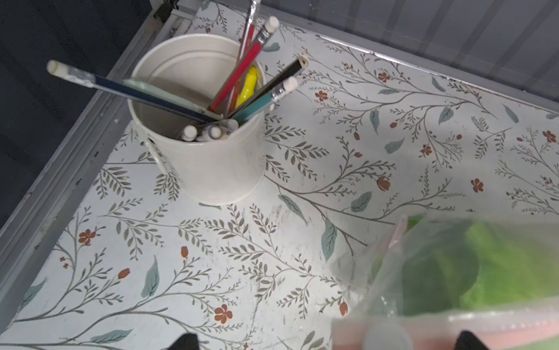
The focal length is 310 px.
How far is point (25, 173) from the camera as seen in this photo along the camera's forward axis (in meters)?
0.359

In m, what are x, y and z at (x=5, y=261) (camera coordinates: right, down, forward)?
(-0.231, 0.069, 0.302)

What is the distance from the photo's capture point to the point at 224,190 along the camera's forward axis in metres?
0.288

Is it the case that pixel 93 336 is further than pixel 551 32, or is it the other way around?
pixel 551 32

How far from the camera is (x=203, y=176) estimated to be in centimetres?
25.9

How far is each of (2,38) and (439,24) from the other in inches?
18.25

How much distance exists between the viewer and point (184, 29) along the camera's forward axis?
1.334 ft

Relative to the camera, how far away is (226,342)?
268 mm

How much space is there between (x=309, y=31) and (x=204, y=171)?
0.270m

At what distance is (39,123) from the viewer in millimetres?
358

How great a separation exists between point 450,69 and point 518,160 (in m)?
0.148

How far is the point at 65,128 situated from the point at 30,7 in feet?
0.395

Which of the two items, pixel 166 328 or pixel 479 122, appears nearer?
pixel 166 328

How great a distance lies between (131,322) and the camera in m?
0.275

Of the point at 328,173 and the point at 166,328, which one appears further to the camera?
the point at 328,173

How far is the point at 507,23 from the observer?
1.150ft

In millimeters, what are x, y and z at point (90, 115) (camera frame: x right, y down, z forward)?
(-217, -65, 399)

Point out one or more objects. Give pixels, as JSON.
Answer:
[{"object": "pink zip strip", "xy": [551, 318]}]
